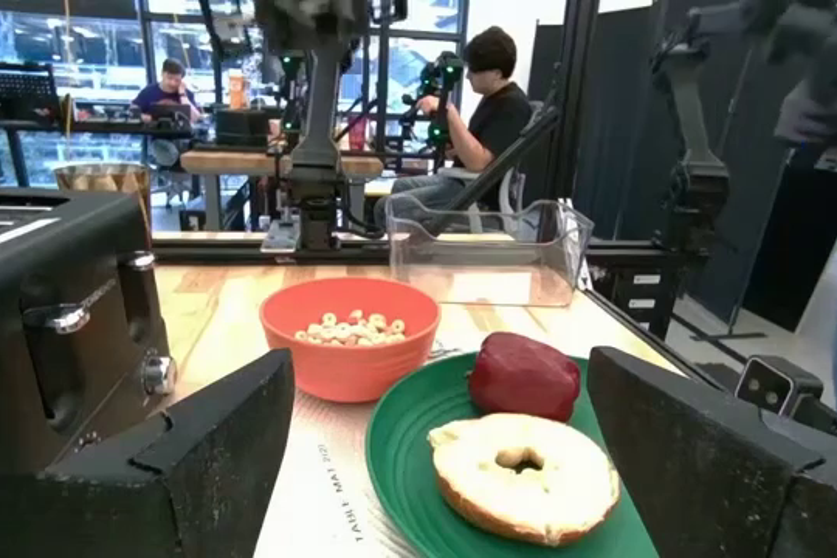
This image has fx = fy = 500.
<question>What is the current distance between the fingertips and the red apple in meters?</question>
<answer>0.259</answer>
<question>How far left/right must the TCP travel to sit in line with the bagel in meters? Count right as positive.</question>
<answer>0.068</answer>
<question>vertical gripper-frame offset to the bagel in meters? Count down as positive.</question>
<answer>0.150</answer>
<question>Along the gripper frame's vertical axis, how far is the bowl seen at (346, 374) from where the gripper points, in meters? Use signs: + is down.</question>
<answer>0.131</answer>
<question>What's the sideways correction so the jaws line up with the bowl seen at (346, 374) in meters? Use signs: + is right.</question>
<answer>-0.048</answer>
